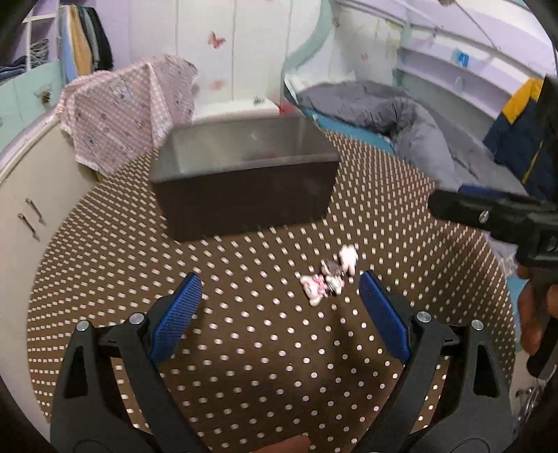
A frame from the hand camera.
point (280, 385) z-depth (cm) = 10.1
camera depth of point (238, 325) (cm) = 12.8
measured depth of point (191, 279) (cm) = 10.3
depth to point (153, 189) (cm) = 12.9
lens-to-point (246, 340) distance (cm) = 12.1
viewer distance to point (391, 218) (cm) = 20.5
point (391, 218) → point (246, 340) length (cm) = 17.9
